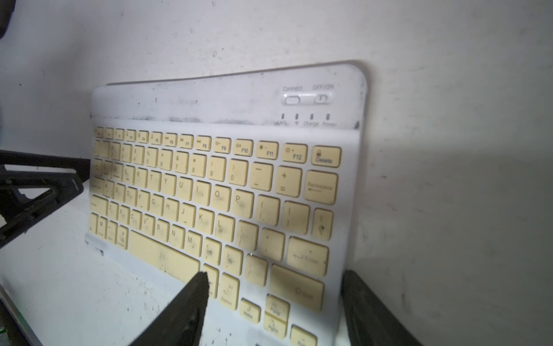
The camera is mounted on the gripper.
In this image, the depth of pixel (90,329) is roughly 0.21 m.
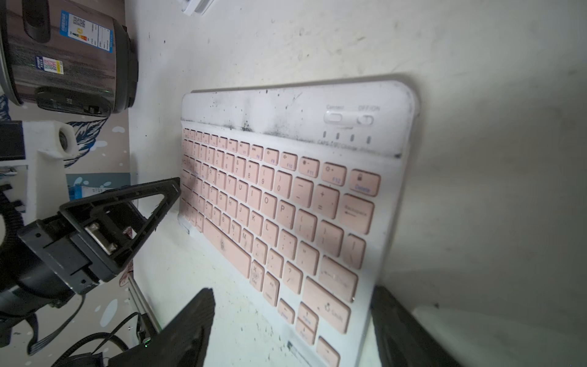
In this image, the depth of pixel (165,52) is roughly 0.30 m.
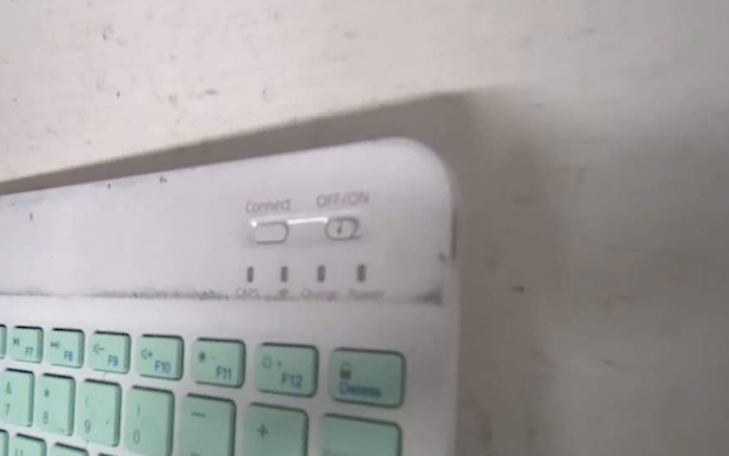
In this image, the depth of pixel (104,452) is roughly 0.12 m.
